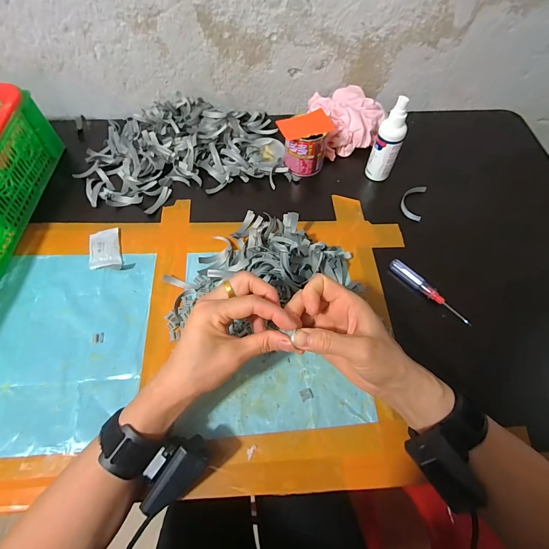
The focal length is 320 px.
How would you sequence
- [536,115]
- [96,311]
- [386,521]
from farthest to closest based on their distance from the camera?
[386,521] > [536,115] > [96,311]

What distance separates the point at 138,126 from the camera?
56.9 centimetres

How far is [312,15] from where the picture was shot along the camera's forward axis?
0.483 metres

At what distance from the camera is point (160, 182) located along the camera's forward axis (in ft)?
1.686

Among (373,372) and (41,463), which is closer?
(373,372)

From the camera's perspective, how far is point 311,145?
482mm

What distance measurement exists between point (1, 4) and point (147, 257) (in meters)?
0.409

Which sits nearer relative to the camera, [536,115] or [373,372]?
[373,372]

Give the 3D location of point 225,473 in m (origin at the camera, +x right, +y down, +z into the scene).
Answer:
(-0.049, 0.199, 0.322)

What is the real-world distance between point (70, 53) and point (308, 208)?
1.493 ft

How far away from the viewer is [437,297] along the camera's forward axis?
1.357ft

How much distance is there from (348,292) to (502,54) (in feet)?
1.835

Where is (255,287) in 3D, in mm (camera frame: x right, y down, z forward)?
(-17, 13, 299)

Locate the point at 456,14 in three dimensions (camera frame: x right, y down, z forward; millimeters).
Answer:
(278, -397, 491)

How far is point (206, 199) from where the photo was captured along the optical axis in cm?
51.0

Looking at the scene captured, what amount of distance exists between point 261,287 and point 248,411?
5.88 inches

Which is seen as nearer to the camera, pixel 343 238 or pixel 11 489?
pixel 11 489

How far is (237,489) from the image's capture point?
0.318m

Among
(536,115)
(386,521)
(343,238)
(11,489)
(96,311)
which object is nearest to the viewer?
(11,489)

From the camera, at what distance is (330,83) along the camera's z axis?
577mm

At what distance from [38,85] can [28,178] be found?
0.186 meters

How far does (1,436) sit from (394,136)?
597 millimetres

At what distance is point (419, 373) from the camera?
0.969ft
